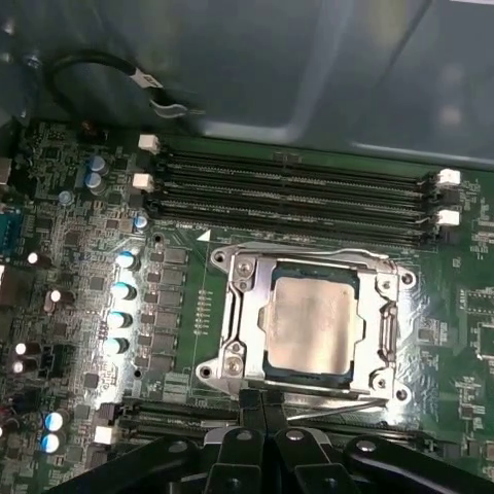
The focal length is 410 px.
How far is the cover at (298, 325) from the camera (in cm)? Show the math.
Actual span ~ 8.3 cm
Edge pixels: (223, 320), (396, 333)
Span in pixels = sqrt((396 - 223)**2 + (333 - 320)**2) = 173 px
Distance = focal length * actual span / span in pixels = 410 * 8.3 / 173 = 19.7 cm
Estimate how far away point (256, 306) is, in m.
0.19
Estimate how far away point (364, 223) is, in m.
0.21
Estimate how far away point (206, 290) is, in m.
0.20
